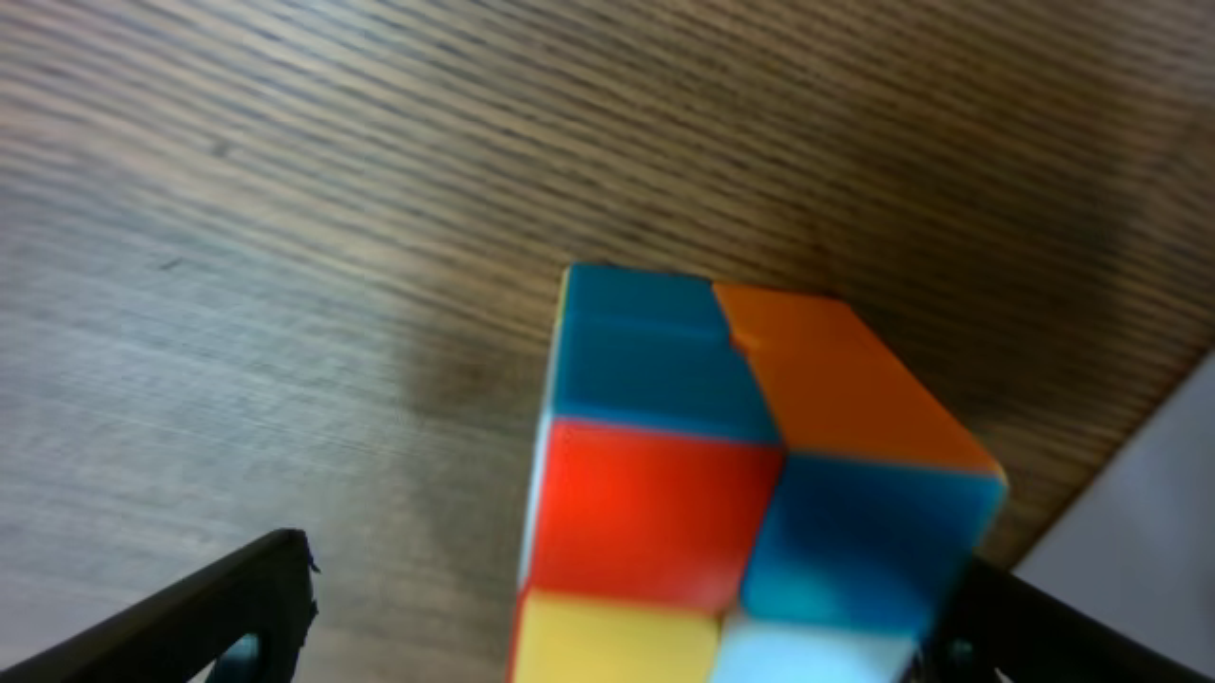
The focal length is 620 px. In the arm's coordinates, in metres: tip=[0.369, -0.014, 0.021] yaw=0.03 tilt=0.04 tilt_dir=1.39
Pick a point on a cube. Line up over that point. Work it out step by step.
Cube: at (739, 477)
Going straight down, the gripper lands at: (602, 561)
Gap right in the image: about 0.015 m
Gap up in the image: about 0.032 m
Image right, in the arm's axes = (cos(yaw), sin(yaw)) = (cos(0.03), sin(0.03)) = (1.000, 0.030)
Image up, in the arm's axes = (-sin(yaw), cos(yaw)) = (-0.030, 1.000)
Move = gap right * image right + gap up * image up = 0.015 * (1.000, 0.030) + 0.032 * (-0.030, 1.000) = (0.014, 0.032) m
New position = tip + move = (0.369, -0.014) + (0.014, 0.032) = (0.383, 0.018) m
Distance to move = sqrt(0.014^2 + 0.032^2) = 0.035 m
Lined up to begin with (within 0.02 m)? 0.035 >= 0.02, so no
